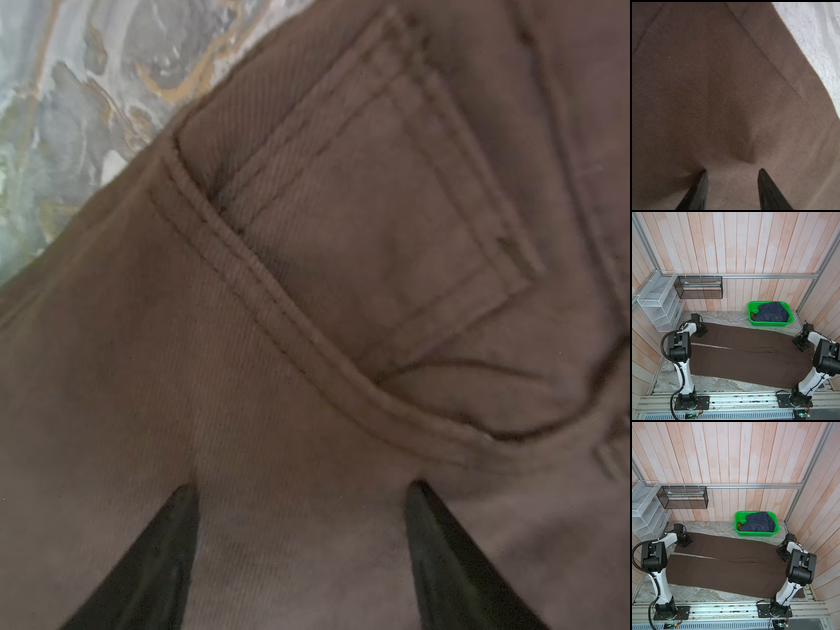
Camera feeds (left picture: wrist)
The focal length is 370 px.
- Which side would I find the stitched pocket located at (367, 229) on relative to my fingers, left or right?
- Right, as far as I can tell.
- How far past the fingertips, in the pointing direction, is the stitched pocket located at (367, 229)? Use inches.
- 0.9 in in the pointing direction.
